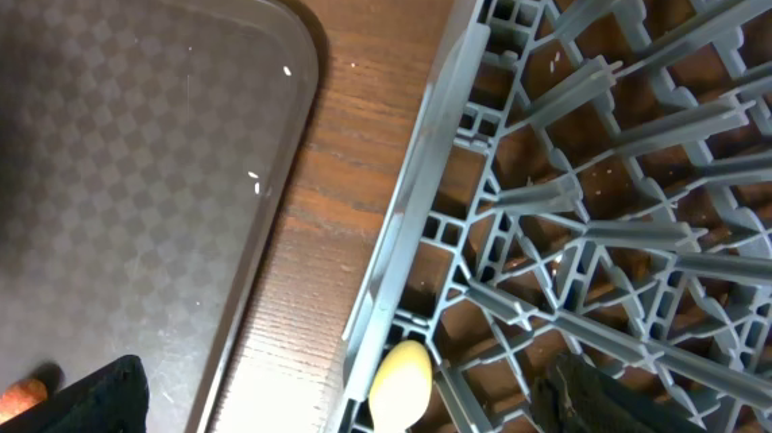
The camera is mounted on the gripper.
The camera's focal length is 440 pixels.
[INFO] required lateral move for the spoon: right
[INFO] forward gap from the gripper tips along the gripper's axis to the spoon: 11 cm
